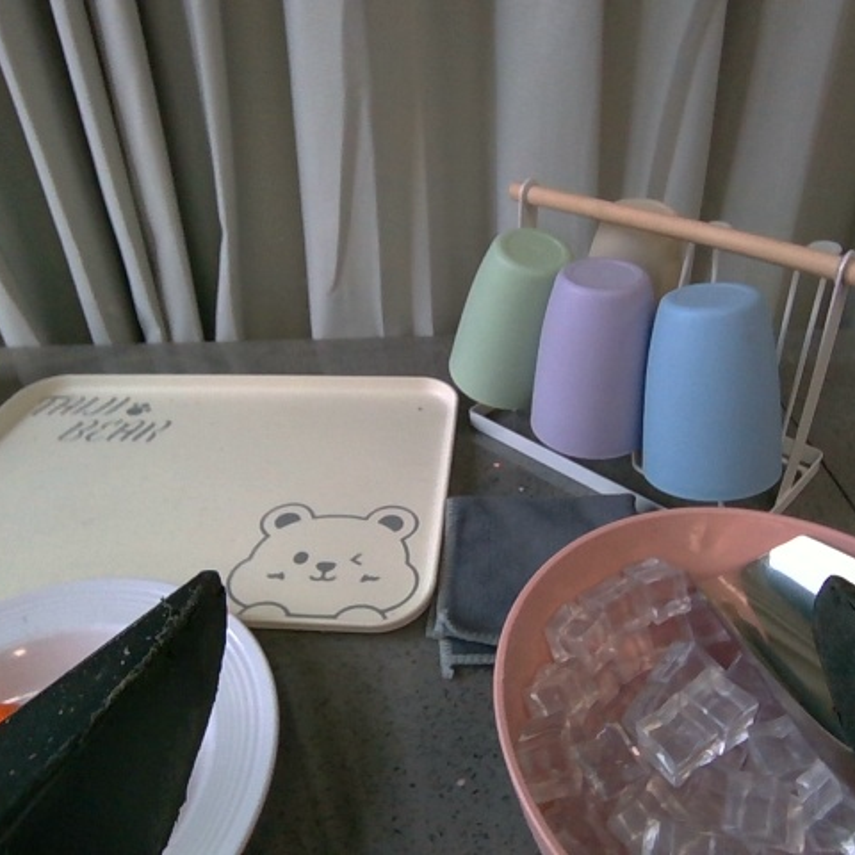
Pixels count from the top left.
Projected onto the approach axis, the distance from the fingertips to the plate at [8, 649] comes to 17.6 centimeters.
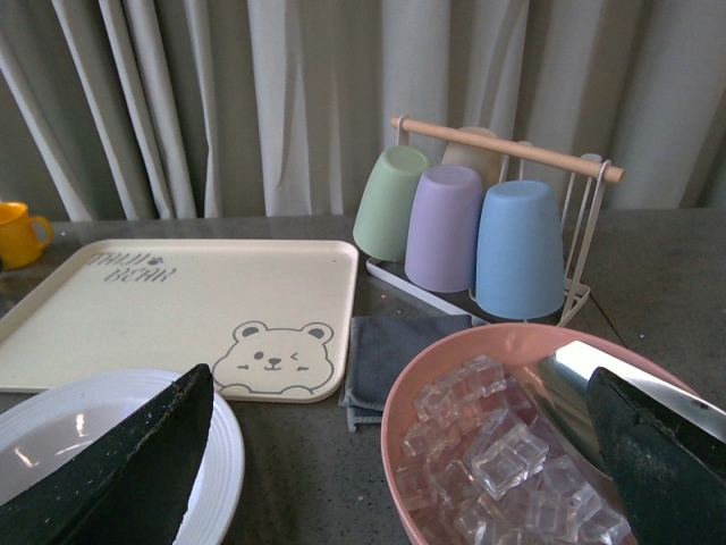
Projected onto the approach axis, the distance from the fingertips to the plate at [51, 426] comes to 16.6 centimeters.
